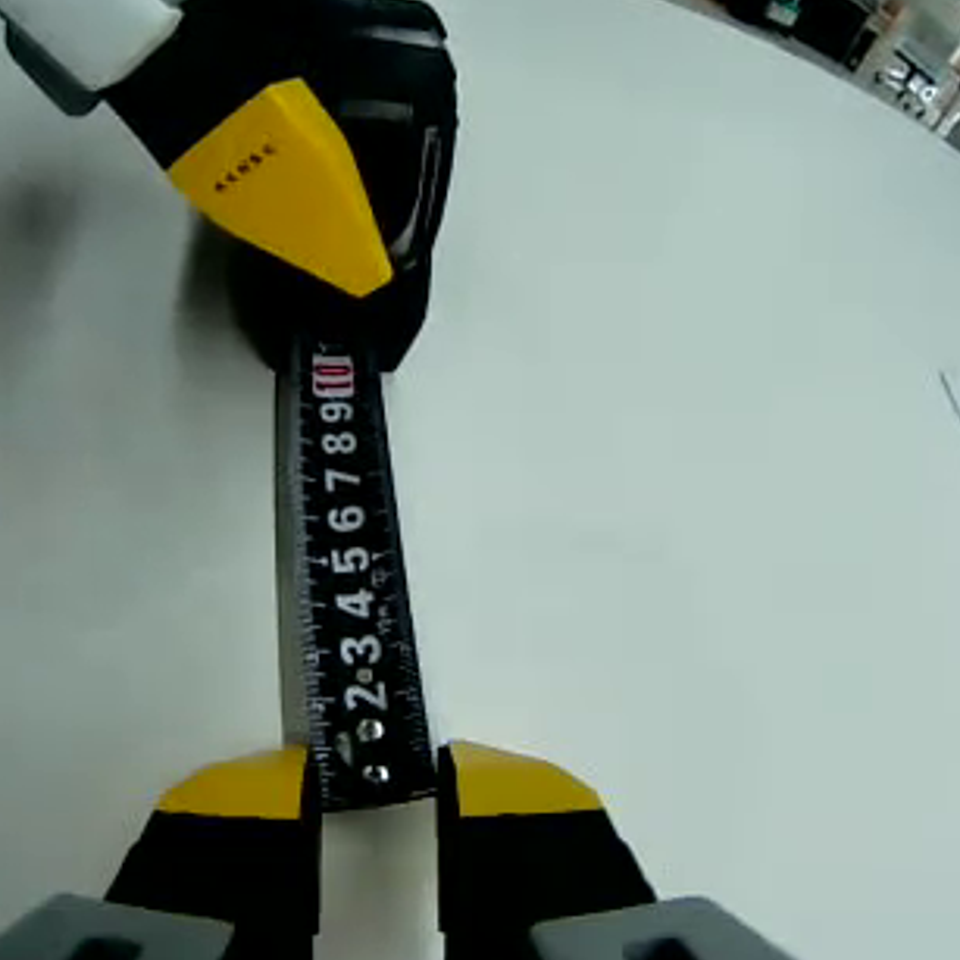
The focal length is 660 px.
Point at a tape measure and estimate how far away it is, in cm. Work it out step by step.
Location: (348, 570)
Edge pixels: (290, 580), (401, 563)
Apparent size = sqrt((401 - 290)**2 + (580 - 563)**2) = 112 px
True size ~ 2.3 cm
Distance = focal length * true size / apparent size = 660 * 2.3 / 112 = 13.6 cm
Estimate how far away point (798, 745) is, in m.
0.143
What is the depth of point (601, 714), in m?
0.142
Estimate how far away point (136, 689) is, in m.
0.128
